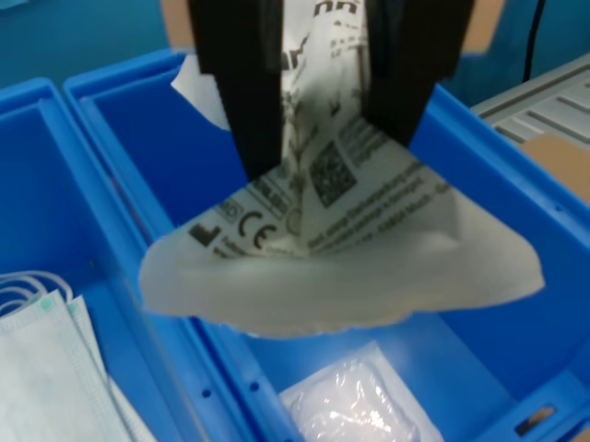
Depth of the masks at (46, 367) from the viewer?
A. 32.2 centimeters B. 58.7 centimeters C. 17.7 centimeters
A. 32.2 centimeters

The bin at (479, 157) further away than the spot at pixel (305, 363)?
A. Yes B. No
B. No

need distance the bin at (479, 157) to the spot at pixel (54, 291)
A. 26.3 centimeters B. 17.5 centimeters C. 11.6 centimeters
A. 26.3 centimeters

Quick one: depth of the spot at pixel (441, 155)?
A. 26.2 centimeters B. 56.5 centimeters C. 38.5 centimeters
A. 26.2 centimeters

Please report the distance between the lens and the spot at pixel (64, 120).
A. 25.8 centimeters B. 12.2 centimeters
A. 25.8 centimeters

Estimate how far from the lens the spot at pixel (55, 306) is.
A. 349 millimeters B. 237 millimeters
A. 349 millimeters

